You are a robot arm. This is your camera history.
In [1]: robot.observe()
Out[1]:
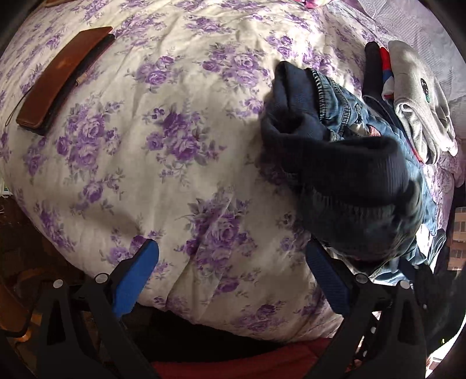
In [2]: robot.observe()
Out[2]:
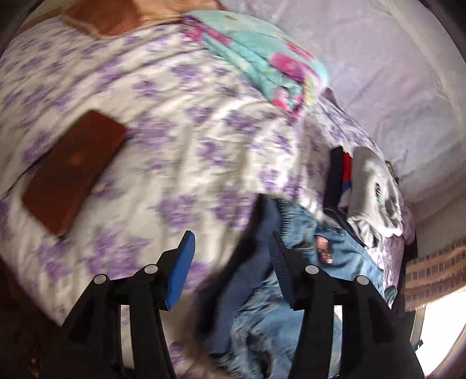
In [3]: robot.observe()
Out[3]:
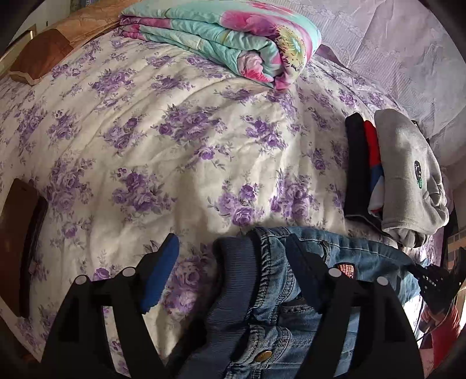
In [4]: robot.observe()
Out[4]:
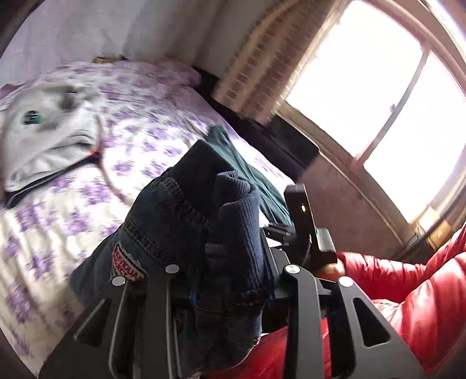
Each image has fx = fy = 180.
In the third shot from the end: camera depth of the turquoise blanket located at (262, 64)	36.6 cm
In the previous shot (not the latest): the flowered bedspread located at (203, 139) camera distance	18.8 cm
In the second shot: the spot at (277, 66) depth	35.3 cm
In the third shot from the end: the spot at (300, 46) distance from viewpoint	50.4 cm
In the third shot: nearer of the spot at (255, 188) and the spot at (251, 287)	the spot at (251, 287)
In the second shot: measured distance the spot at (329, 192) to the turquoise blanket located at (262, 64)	36.2 cm
